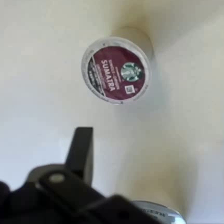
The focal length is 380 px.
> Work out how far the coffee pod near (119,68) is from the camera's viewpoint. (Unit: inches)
9.7
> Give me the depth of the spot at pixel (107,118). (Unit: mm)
331
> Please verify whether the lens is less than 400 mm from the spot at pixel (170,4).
Yes.
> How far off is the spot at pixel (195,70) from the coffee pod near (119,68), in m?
0.072
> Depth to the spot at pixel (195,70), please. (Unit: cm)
28.9
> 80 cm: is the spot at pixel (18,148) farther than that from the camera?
No.
